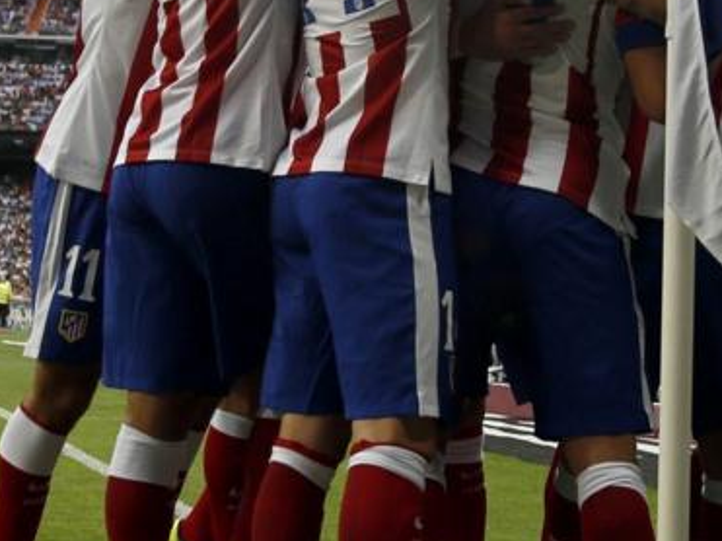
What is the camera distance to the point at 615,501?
3721mm

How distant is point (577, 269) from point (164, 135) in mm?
1093

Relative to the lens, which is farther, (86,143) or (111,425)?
(111,425)

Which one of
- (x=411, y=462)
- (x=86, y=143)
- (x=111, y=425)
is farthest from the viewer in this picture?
(x=111, y=425)

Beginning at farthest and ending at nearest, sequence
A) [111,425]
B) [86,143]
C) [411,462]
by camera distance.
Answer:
[111,425]
[86,143]
[411,462]

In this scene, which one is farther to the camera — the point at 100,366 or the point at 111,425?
the point at 111,425

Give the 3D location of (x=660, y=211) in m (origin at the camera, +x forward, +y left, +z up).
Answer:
(4.14, -0.76, 0.15)

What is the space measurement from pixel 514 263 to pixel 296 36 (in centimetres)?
87

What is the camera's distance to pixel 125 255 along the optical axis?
4.13 meters

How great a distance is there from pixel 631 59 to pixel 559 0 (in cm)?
29

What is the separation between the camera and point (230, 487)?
5197 millimetres

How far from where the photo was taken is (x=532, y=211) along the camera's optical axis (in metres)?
3.81

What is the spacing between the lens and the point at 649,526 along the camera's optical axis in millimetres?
3670

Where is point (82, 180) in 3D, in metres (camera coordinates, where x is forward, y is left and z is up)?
(4.54, 0.81, 0.26)

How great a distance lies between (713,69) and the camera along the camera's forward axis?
3.97 m

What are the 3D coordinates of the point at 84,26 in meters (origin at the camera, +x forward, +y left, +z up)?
(4.75, 0.84, 0.75)

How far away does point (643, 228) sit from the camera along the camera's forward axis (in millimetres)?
4153

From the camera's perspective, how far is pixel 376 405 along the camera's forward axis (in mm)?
3592

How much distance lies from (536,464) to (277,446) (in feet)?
23.8

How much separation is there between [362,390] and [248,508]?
151 cm

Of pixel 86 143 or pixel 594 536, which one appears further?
pixel 86 143

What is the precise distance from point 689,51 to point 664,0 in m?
0.92

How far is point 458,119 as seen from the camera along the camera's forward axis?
4.04m
